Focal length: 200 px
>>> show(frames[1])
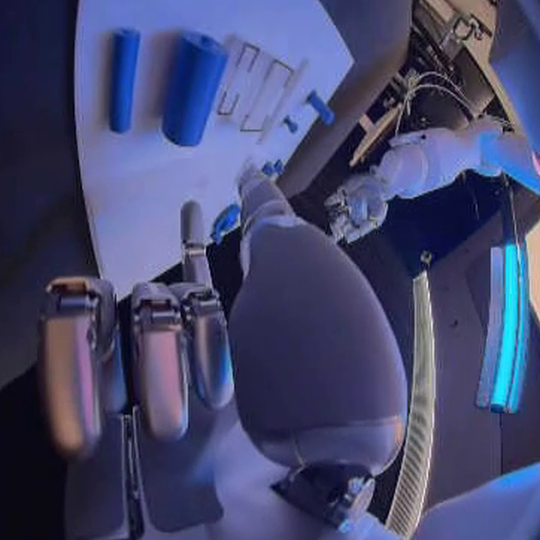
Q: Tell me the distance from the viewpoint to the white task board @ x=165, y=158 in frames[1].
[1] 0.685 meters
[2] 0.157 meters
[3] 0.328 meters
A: 2
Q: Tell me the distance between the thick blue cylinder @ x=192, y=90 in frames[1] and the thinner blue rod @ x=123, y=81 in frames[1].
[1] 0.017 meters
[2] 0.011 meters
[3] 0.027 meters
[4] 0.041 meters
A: 4
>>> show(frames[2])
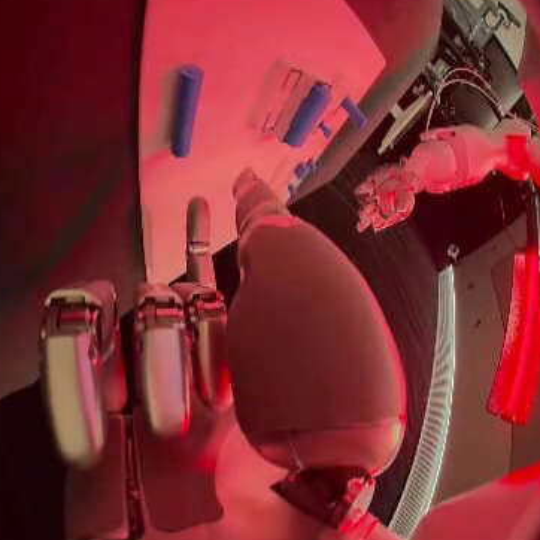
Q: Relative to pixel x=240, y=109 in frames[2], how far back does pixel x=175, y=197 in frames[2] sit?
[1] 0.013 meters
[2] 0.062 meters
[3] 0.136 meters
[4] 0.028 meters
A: 4
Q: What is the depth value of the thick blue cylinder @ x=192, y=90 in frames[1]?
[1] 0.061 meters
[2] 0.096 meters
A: 2
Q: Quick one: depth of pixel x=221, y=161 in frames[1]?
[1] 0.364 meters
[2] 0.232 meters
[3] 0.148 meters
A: 2
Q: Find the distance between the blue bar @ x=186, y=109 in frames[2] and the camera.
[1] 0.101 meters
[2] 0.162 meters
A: 1
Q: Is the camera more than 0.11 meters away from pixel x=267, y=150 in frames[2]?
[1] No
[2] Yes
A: 2
